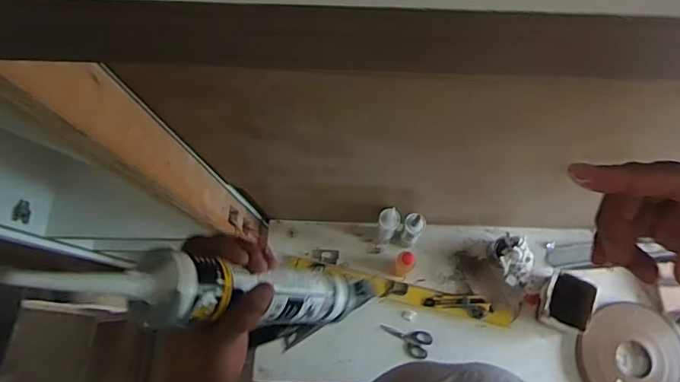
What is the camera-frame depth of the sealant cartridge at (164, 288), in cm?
39.2
